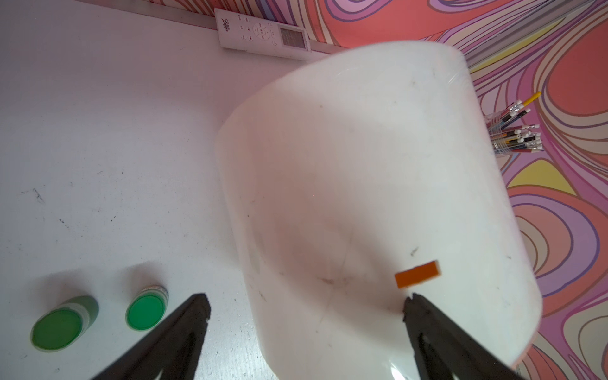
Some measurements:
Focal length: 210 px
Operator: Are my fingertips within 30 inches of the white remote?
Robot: Yes
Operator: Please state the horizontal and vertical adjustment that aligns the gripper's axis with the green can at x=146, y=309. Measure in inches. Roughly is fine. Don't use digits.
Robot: Left six inches; down four inches
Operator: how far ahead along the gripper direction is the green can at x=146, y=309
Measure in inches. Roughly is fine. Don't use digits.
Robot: Three inches
